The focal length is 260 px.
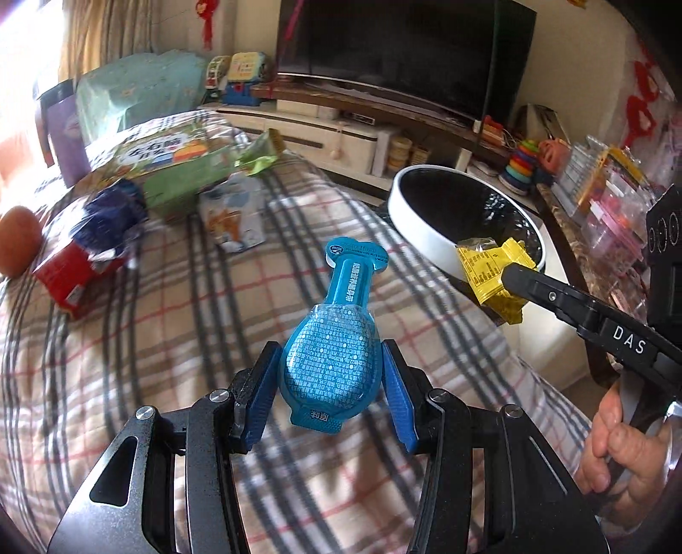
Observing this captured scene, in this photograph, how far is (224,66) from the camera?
42.88 inches

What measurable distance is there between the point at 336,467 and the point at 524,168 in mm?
1148

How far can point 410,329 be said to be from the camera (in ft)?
0.57

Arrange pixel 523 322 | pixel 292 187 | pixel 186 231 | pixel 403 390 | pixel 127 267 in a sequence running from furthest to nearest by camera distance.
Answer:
pixel 523 322 → pixel 292 187 → pixel 186 231 → pixel 127 267 → pixel 403 390

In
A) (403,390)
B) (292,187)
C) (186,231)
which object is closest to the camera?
(403,390)

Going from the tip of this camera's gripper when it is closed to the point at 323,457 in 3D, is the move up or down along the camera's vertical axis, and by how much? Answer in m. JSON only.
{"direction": "down", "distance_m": 0.059}

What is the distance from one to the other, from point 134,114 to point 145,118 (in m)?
0.08

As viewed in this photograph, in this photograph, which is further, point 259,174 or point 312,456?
point 259,174

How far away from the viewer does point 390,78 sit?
3.038 feet

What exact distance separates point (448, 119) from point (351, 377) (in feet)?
4.00

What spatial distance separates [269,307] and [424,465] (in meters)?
0.14

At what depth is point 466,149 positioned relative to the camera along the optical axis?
0.86 metres

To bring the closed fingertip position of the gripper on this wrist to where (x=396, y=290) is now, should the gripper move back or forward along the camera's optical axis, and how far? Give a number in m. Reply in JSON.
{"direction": "forward", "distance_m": 0.065}

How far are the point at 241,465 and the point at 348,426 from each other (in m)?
0.06

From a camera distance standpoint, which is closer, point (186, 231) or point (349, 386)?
point (349, 386)

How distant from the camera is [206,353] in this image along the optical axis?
0.473ft

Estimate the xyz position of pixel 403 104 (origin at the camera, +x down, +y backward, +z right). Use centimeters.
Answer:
(-77.1, -93.0, 32.7)

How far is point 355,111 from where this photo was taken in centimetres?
95.3

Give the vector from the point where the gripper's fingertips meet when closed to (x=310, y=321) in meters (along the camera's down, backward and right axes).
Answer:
(-0.016, 0.013, -0.008)

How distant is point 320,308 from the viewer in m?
0.12

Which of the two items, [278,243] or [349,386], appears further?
[278,243]

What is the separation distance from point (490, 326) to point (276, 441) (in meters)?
0.18

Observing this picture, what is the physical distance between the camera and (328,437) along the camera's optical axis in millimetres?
125

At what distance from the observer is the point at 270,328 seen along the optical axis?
6.46 inches

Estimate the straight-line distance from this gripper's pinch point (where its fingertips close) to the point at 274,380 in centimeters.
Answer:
3.7

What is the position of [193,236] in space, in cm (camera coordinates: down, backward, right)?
(-3.9, -21.0, -12.0)

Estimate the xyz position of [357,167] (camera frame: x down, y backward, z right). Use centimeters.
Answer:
(-51.3, -111.2, 13.2)
